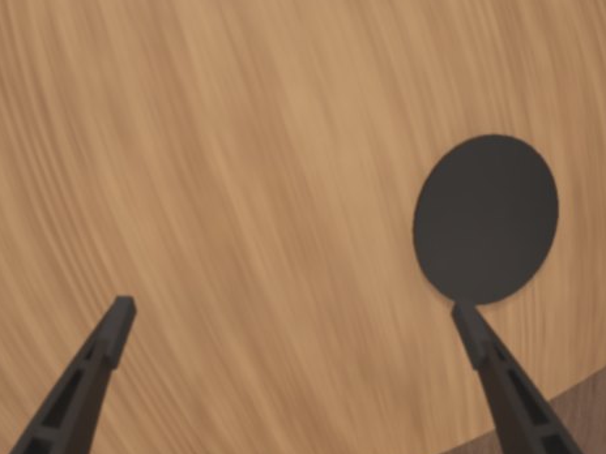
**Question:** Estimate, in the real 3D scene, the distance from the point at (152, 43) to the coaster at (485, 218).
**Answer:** ~181 millimeters

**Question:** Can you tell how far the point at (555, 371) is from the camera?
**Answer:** 247 millimeters from the camera.

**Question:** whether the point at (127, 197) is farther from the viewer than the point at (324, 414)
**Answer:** no

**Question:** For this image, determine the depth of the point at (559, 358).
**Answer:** Estimated at 244 millimeters.

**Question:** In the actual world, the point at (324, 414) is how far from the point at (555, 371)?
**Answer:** That's roughly 168 millimeters.

